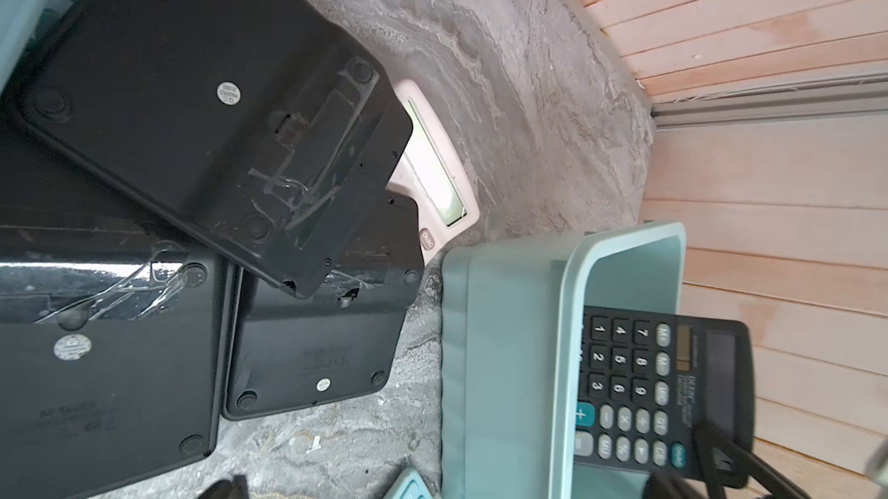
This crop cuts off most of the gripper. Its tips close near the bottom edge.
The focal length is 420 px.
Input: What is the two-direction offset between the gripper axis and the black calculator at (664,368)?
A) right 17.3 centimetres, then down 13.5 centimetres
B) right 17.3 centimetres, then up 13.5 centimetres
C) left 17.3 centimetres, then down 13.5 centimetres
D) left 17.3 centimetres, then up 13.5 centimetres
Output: A)
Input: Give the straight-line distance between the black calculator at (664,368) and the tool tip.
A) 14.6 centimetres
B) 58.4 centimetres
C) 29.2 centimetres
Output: C)
